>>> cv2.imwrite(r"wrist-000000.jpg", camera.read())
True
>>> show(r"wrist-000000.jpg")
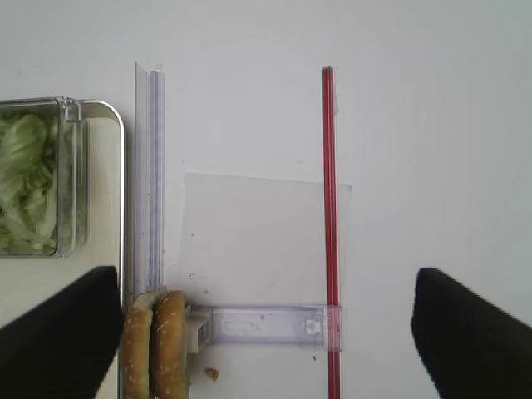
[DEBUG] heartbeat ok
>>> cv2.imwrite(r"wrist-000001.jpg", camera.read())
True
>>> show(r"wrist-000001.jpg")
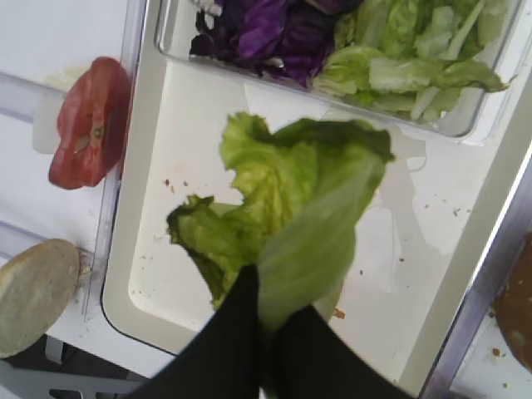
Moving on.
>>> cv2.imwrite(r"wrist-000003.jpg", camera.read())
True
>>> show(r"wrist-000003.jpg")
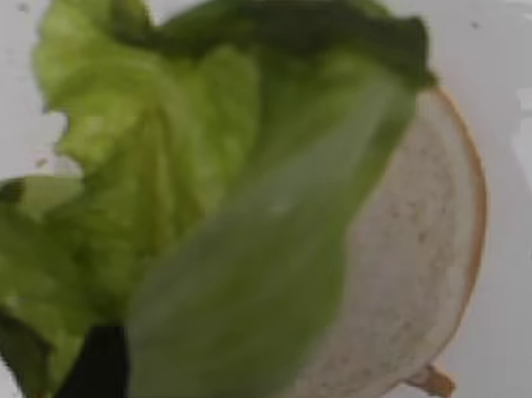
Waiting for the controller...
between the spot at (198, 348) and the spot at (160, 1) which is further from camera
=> the spot at (160, 1)
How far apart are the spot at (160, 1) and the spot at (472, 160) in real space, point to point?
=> 73 mm
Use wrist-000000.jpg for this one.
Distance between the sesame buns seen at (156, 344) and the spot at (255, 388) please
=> 116 mm
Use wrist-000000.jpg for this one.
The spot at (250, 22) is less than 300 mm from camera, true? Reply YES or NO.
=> NO
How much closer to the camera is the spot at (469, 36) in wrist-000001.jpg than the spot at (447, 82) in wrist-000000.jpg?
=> 146 mm
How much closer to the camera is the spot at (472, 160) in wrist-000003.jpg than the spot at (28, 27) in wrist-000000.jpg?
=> 213 mm
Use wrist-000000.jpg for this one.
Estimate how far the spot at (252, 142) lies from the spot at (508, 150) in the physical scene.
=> 226 mm
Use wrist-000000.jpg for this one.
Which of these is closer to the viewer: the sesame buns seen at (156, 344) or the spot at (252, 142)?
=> the sesame buns seen at (156, 344)
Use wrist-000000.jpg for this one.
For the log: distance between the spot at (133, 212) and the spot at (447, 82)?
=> 312 mm
